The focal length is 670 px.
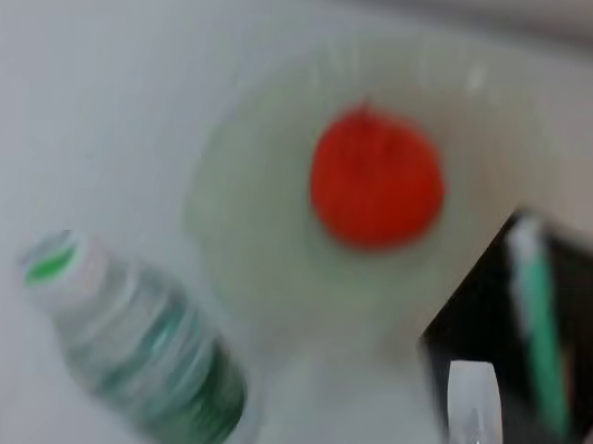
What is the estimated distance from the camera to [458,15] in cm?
52.8

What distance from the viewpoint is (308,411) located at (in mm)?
384

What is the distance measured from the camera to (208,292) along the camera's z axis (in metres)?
0.450

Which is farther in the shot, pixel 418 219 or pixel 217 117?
pixel 217 117

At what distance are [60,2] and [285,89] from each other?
13.83 inches

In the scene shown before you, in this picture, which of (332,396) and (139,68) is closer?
(332,396)

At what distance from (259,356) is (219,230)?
84mm

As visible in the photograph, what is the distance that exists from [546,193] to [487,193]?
0.035 meters

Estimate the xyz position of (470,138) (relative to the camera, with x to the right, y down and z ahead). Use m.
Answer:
(0.113, -0.054, 0.437)

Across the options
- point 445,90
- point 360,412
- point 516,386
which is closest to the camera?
point 516,386

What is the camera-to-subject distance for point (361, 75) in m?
0.454

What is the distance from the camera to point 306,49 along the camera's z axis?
550mm

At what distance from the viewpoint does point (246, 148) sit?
452mm

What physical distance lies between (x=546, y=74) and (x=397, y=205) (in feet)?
0.544

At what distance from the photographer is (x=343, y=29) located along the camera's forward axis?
550 mm

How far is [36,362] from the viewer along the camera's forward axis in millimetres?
458

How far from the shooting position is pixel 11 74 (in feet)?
2.123

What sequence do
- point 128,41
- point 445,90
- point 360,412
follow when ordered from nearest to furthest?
1. point 360,412
2. point 445,90
3. point 128,41

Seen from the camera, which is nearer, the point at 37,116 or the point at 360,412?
the point at 360,412

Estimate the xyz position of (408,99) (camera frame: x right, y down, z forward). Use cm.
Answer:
(7.5, -8.2, 45.2)

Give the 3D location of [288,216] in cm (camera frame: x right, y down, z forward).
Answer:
(-0.5, -0.3, 44.8)

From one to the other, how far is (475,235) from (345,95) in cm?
13.0

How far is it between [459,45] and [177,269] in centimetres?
26.4
